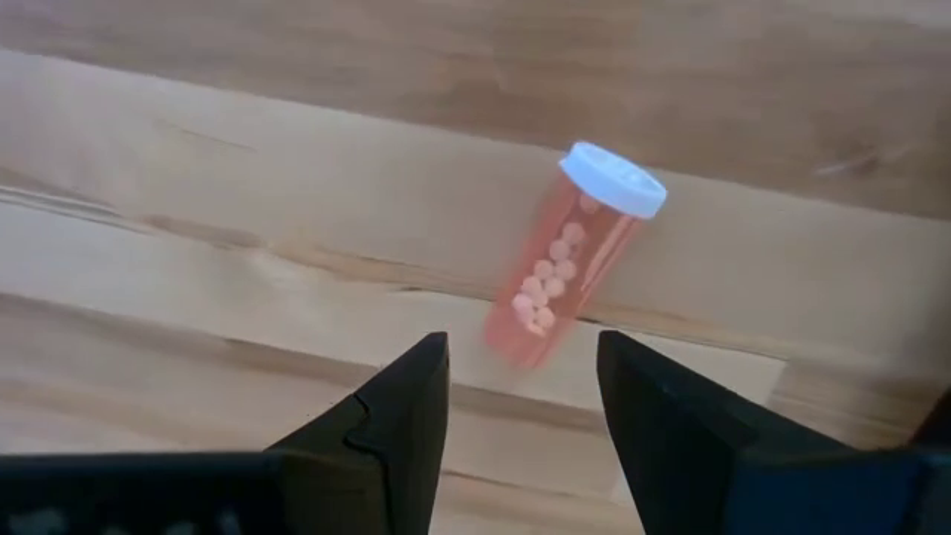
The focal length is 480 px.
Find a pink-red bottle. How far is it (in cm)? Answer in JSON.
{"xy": [572, 253], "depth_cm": 14.8}
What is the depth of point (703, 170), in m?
0.133
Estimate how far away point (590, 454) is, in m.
0.184
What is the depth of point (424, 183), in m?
0.143
